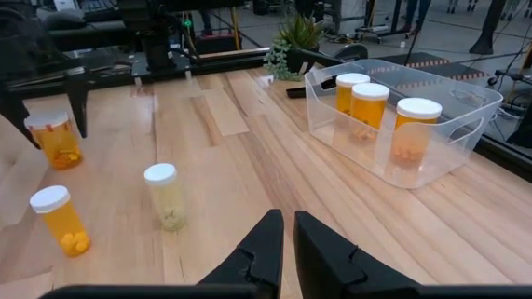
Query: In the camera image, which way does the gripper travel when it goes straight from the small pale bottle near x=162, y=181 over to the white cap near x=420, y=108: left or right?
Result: right
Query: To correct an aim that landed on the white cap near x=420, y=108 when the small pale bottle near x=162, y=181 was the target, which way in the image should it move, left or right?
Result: left
